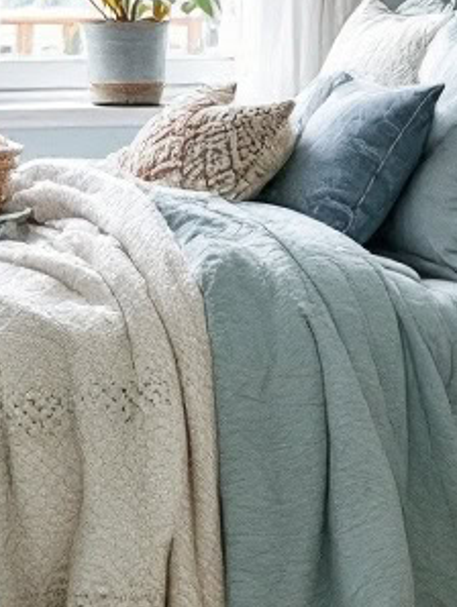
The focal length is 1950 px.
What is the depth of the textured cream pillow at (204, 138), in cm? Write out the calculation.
Edges: (142, 128), (290, 157)
Actual span ≈ 27.2 cm
Apparent span = √((290 − 142)² + (157 − 128)²) = 151 px
Depth = focal length × actual span ÷ apparent span = 1950 × 27.2 ÷ 151 = 351.3 cm
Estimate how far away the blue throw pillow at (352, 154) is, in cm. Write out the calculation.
Edges: (440, 86), (353, 241)
Actual span ≈ 30.5 cm
Apparent span = √((440 − 353)² + (241 − 86)²) = 178 px
Depth = focal length × actual span ÷ apparent span = 1950 × 30.5 ÷ 178 = 334.1 cm
